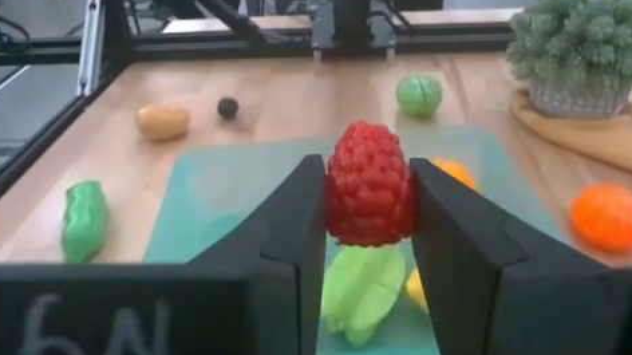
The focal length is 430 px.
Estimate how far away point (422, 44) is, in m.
0.647
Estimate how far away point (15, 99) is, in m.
2.466
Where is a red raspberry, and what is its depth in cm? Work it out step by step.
Position in the image: (370, 182)
Edge pixels: (371, 125), (371, 245)
Span in the image = 245 - 125 = 120 px
Actual span ≈ 2.8 cm
Depth = focal length × actual span / span in the image = 430 × 2.8 / 120 = 10.0 cm
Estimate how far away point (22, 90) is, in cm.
256.8
